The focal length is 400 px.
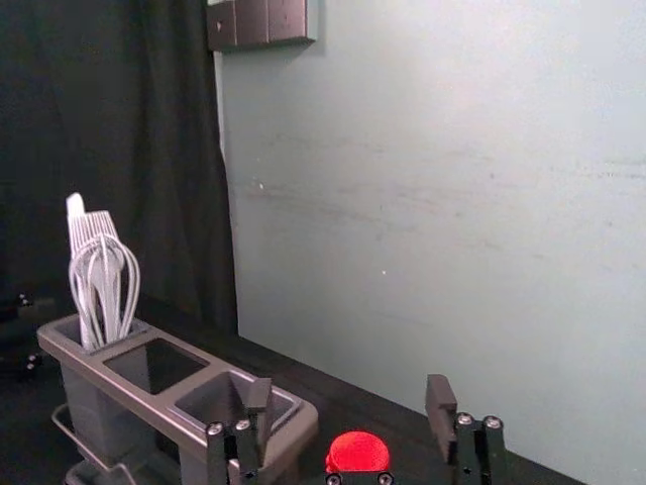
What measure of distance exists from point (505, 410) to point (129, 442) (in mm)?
654

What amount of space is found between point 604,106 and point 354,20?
0.427m

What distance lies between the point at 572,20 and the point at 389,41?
273 mm

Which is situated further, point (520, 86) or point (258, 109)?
point (258, 109)

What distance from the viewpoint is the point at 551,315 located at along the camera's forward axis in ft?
2.105

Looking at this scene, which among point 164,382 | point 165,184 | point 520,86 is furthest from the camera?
point 165,184

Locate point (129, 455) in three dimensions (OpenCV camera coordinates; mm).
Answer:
(-158, 174, 323)

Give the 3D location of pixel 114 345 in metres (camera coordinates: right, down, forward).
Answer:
(-0.153, 0.075, 0.291)

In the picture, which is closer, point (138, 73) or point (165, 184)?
point (138, 73)

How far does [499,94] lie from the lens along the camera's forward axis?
1.997 ft

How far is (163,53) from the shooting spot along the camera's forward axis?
2.709 feet

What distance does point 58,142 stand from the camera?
0.755 metres

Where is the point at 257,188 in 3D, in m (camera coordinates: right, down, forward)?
(-0.151, -0.129, 0.934)

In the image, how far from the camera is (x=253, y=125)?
897 millimetres

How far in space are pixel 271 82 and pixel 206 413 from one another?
2.442 ft

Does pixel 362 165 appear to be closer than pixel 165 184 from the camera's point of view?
Yes

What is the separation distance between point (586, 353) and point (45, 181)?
3.302ft

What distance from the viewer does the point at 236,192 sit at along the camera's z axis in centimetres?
97.7

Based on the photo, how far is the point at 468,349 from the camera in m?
0.735

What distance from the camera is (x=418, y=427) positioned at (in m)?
0.446

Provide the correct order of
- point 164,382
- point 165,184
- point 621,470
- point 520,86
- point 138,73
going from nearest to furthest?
point 164,382, point 520,86, point 621,470, point 138,73, point 165,184

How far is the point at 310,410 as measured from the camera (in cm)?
23.1

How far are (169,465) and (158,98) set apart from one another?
735 millimetres
